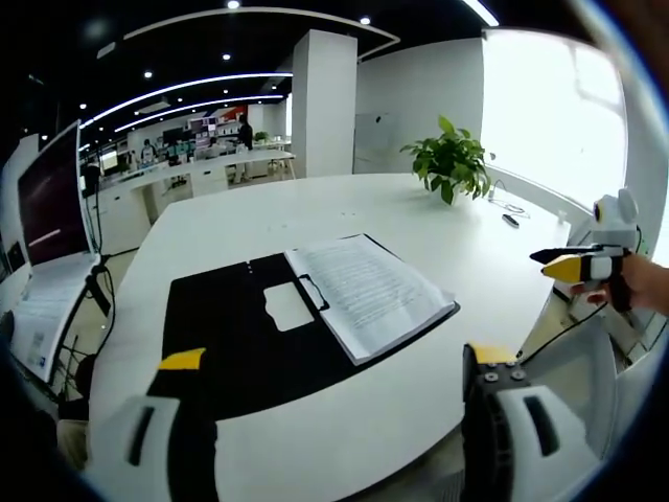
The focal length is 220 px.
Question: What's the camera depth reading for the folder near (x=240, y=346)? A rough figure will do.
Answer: 27 cm

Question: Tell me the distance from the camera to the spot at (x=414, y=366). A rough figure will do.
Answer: 25 cm

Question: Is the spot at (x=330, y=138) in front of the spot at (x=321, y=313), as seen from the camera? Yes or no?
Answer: no

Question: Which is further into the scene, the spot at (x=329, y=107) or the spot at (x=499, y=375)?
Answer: the spot at (x=329, y=107)

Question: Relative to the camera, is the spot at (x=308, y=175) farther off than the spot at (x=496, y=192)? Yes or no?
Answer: yes

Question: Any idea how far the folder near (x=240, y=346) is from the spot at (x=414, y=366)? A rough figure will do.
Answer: 24 cm

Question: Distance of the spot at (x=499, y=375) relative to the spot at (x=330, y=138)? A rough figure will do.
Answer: 312 cm

